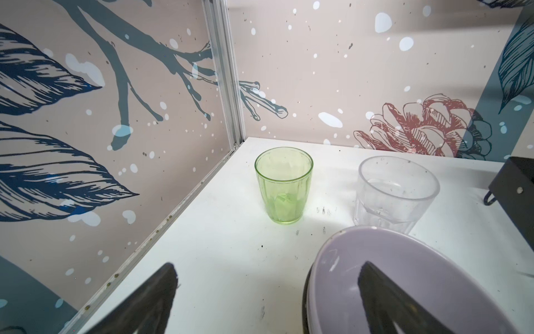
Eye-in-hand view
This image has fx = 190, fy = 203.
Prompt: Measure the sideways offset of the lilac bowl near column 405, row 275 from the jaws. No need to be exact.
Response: Right by 0.11 m

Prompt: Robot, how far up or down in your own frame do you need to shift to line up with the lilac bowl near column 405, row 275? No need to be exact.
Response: Down by 0.05 m

